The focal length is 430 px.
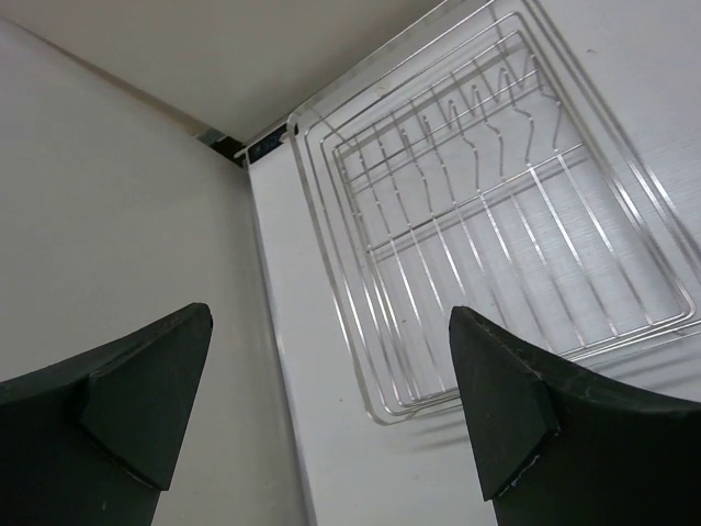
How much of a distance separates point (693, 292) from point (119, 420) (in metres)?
0.481

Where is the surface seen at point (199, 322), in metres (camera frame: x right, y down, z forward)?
(-0.050, 0.019, 0.140)

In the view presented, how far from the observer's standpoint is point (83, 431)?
79 mm

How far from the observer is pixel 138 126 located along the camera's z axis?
0.599 meters

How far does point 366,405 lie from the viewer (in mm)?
543

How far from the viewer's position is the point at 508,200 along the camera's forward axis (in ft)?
1.653

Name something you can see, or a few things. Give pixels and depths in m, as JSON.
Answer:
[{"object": "dish rack", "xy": [495, 217], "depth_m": 0.508}]

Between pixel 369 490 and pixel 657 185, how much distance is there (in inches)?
18.33

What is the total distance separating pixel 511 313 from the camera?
1.570ft

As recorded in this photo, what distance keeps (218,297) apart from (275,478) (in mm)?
264

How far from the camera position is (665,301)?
1.345 ft

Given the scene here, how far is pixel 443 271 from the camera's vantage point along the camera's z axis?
0.528 m

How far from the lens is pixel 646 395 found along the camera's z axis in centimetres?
7.2

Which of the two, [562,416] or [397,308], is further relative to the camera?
[397,308]

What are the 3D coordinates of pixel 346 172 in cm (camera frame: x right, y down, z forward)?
(-0.6, -13.1, 63.0)

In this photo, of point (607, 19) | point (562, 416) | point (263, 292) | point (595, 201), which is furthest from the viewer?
point (263, 292)

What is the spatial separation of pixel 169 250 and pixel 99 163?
0.135 meters

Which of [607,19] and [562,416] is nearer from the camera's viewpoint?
[562,416]
